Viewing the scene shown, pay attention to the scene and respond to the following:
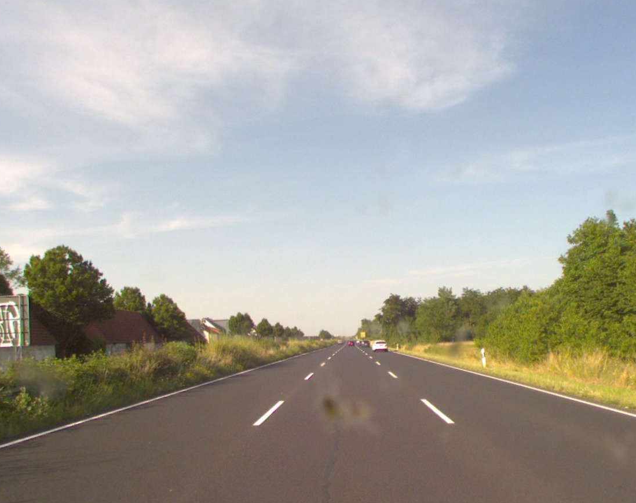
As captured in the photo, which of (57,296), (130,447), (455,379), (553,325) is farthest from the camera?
(57,296)

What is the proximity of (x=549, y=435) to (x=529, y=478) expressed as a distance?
9.55ft

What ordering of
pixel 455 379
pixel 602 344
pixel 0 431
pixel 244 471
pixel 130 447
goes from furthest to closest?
pixel 602 344
pixel 455 379
pixel 0 431
pixel 130 447
pixel 244 471

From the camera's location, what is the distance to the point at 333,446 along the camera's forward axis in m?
7.78

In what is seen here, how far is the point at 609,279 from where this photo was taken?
3738cm

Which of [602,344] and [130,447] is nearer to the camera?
[130,447]

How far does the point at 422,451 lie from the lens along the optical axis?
23.5 feet

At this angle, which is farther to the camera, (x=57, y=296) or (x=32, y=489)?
(x=57, y=296)

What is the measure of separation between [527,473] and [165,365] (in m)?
15.6

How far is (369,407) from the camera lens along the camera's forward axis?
1215 centimetres

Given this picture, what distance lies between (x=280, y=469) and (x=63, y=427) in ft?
18.6

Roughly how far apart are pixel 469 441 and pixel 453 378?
43.9 ft

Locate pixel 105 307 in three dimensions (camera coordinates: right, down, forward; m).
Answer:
(-18.37, 5.01, 49.83)

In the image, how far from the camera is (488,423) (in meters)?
9.41

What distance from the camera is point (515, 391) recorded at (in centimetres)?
1523

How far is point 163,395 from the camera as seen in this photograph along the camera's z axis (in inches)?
623

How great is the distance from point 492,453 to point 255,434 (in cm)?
389

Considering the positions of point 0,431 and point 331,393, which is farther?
point 331,393

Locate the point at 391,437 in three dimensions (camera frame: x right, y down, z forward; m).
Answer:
(1.15, 2.83, 8.29)

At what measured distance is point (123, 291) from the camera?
78.6 metres

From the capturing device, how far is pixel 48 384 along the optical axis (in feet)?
39.0

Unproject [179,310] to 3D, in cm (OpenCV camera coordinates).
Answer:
(-1853, 812, 7677)

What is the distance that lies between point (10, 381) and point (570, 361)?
861 inches
